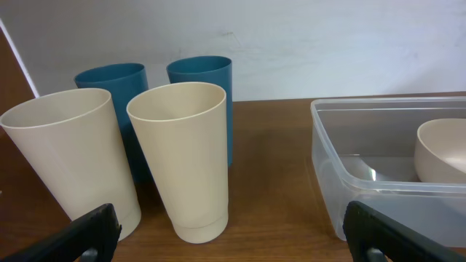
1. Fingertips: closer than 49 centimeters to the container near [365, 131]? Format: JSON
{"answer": true}
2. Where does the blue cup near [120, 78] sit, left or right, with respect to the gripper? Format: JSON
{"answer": "left"}
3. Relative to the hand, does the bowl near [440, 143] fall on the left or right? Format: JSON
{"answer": "right"}
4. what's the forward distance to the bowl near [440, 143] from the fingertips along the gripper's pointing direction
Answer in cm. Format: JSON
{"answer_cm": 23.0}
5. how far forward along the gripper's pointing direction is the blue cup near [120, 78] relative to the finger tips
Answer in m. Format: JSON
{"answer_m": 0.210}
